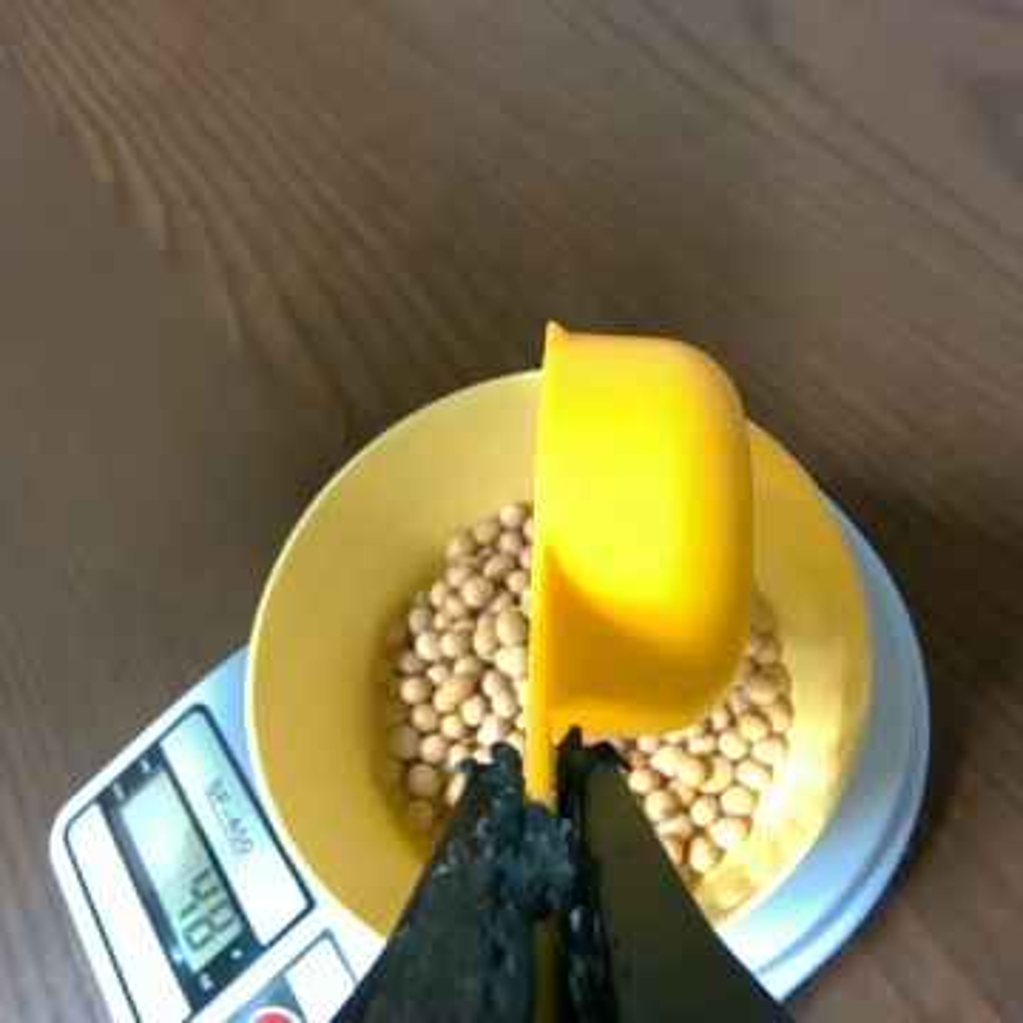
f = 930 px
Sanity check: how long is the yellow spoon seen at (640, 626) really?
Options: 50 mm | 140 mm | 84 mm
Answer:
50 mm
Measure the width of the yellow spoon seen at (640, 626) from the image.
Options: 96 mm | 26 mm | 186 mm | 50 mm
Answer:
26 mm
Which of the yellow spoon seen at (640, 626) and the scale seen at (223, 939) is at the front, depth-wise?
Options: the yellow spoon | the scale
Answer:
the yellow spoon
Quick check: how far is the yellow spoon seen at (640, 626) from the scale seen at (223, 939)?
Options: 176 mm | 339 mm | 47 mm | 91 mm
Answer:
176 mm
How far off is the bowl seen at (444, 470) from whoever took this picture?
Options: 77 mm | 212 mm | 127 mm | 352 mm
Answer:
212 mm
